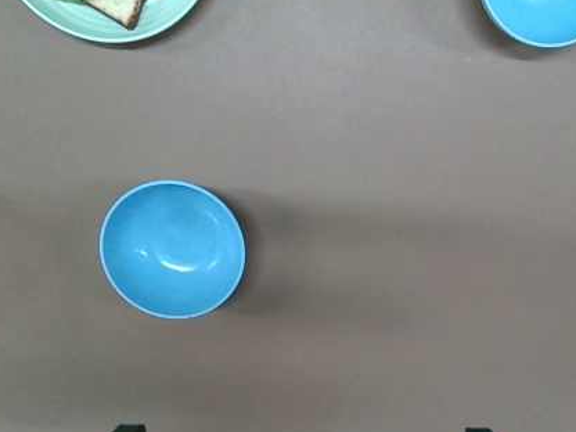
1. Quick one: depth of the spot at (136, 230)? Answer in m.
0.543 meters
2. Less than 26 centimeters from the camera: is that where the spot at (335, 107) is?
no
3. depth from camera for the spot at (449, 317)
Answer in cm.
56.9 centimeters
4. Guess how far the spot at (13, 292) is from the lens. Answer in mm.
589 millimeters
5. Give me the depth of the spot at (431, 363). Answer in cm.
58.1 centimeters
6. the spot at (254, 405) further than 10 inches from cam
yes
